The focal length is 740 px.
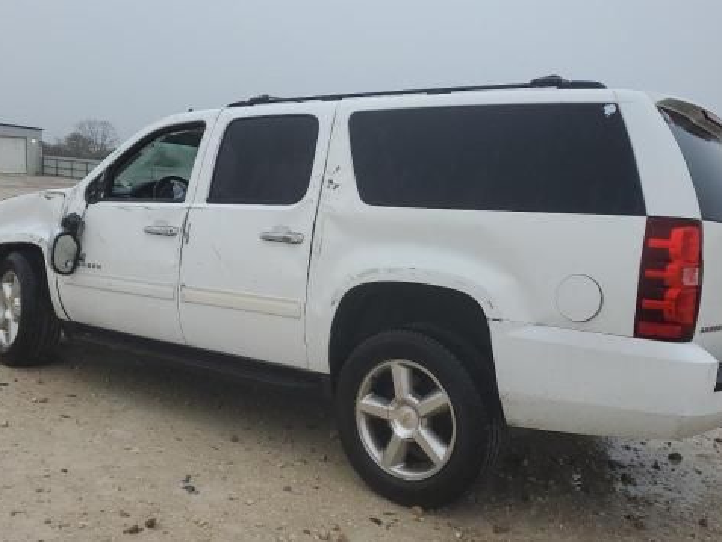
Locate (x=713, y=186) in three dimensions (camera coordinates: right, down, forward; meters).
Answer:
(1.53, -0.37, 3.19)

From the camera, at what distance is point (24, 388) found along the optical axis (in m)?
4.99

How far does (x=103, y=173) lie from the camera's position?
4961 millimetres

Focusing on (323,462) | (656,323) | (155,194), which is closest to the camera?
(656,323)

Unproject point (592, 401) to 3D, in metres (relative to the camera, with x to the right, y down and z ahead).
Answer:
(0.93, 0.53, 2.95)

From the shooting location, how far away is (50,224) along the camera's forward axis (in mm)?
5180

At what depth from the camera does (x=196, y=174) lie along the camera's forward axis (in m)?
4.38

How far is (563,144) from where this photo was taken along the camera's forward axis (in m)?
3.12

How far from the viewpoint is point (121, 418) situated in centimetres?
453

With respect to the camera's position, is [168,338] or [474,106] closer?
[474,106]

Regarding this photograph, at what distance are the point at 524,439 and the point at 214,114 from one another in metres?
2.72

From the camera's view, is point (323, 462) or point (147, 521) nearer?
point (147, 521)

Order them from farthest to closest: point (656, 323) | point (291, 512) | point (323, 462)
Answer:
point (323, 462), point (291, 512), point (656, 323)

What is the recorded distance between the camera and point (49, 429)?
14.0ft

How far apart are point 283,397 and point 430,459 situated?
6.40ft

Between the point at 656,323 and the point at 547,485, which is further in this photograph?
the point at 547,485

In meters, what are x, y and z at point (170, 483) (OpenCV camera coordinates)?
(-0.93, 1.04, 3.63)

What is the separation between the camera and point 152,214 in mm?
4499

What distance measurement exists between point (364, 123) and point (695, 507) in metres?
2.57

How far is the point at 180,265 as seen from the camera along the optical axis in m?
4.30

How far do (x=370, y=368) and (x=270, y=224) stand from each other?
0.96 metres

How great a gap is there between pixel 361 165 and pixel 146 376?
8.88ft

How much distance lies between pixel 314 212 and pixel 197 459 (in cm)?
146
